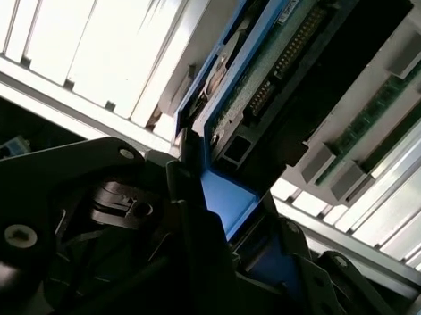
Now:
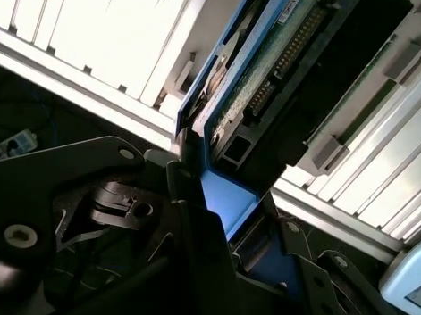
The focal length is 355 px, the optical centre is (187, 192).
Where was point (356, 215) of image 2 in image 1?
[377, 247]
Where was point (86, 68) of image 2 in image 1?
[67, 82]
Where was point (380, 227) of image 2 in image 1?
[404, 261]
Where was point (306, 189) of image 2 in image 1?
[321, 219]
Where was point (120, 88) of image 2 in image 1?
[107, 106]
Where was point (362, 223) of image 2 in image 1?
[384, 256]
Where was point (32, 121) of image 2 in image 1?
[25, 128]
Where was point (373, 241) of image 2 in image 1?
[395, 275]
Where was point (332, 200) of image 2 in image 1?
[351, 231]
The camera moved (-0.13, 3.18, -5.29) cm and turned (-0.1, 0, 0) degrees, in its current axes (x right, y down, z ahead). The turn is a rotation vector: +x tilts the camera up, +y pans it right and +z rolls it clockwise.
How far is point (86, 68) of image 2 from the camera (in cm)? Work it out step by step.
Match in image 1: (67, 82)
Lens distortion: small
Without the rotation = (67, 82) rotated by (0.1, 0, 0) degrees = (67, 81)
Parallax in x = 67 - 86 = -19 px
Pixels from centre = 67 - 187 = -120 px
Depth = (focal length * move right - pixels from centre * move ahead) / parallax = (355 * (-0.13) - (-120) * (-5.29)) / (-19) = (-46.15 - 634.8) / (-19) = -680.95 / (-19) = 35.8 cm
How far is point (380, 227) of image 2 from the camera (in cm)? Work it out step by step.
Match in image 1: (404, 261)
Lens distortion: small
Without the rotation = (404, 261) rotated by (0.1, 0, 0) degrees = (404, 260)
Parallax in y = 260 - 227 = 33 px
Pixels from centre = 260 - 192 = 68 px
Depth = (focal length * move down - pixels from centre * move ahead) / parallax = (355 * 3.18 - 68 * (-5.29)) / 33 = (1128.9 - (-359.72)) / 33 = 1488.62 / 33 = 45.1 cm
